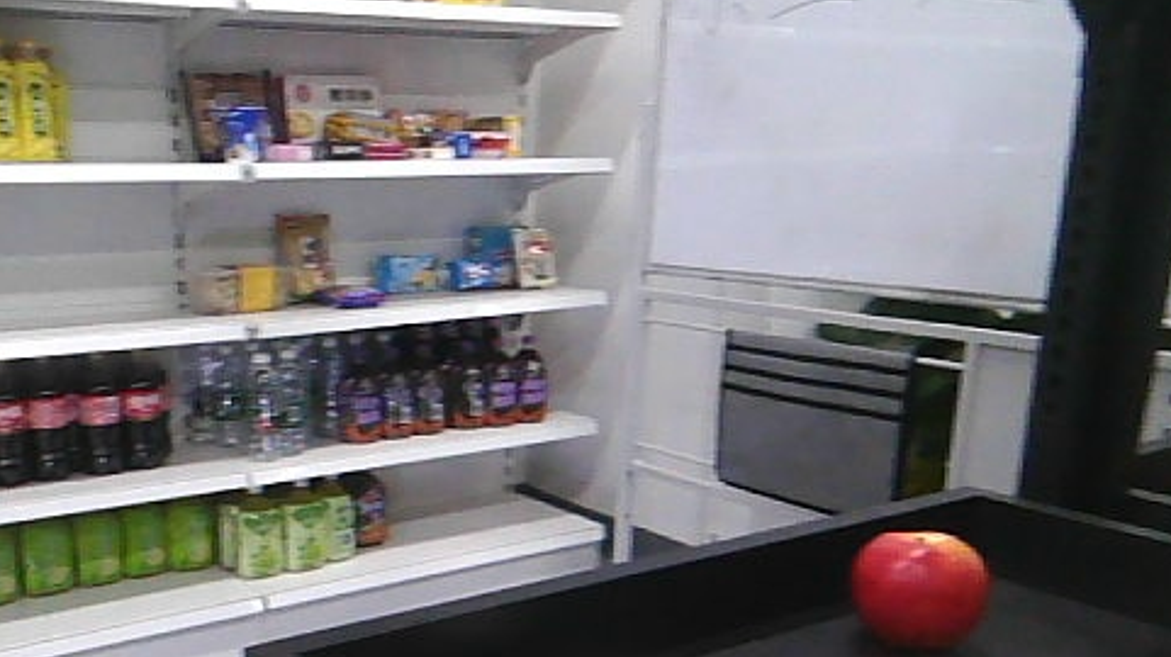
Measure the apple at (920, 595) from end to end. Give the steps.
Real span ≈ 8.7 cm
Edges: (920, 531), (920, 648)
Span in pixels = 648 − 531 = 117 px
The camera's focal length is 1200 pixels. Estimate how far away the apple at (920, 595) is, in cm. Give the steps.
Distance from the camera = focal length × real span / span in pixels = 1200 × 8.7 / 117 = 89.2 cm
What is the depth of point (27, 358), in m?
2.461
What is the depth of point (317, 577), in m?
2.662
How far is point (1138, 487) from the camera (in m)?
1.088
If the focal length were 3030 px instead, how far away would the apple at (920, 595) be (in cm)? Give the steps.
Distance from the camera = focal length × real span / span in pixels = 3030 × 8.7 / 117 = 225.3 cm
